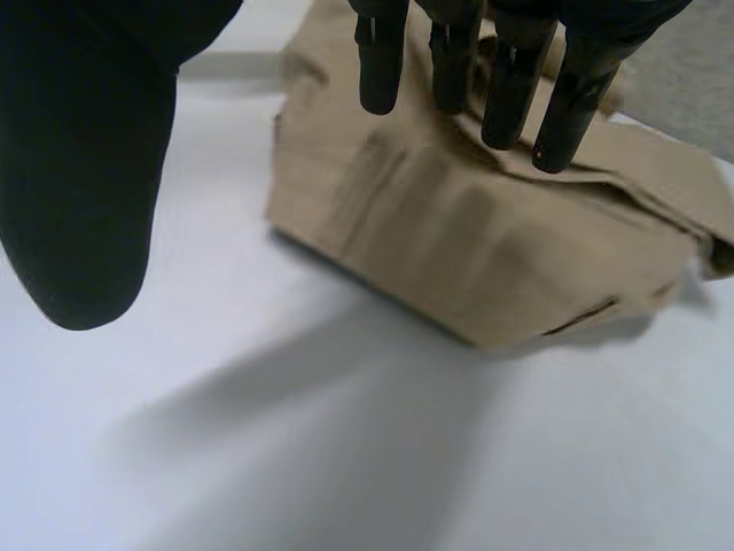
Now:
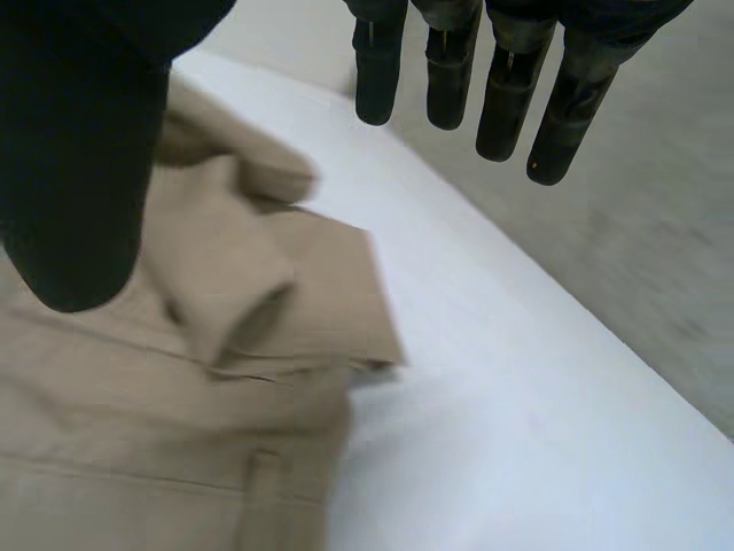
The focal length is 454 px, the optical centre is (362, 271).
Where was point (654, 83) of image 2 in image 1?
out of view
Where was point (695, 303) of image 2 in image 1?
out of view
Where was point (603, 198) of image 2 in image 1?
out of view
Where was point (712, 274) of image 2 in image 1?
out of view
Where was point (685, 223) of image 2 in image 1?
out of view
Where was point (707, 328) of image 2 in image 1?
out of view
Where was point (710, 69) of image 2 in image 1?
out of view
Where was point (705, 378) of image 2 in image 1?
out of view
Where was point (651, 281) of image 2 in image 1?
[682, 57]
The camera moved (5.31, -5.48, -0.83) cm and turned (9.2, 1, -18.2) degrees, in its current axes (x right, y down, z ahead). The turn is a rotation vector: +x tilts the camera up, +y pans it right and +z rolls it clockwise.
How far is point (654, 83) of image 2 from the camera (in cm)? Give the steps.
Match in image 1: out of view, so can't triangulate
Depth ~ 61.3 cm
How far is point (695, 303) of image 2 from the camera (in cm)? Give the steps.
Match in image 1: out of view, so can't triangulate
Depth ~ 58.3 cm
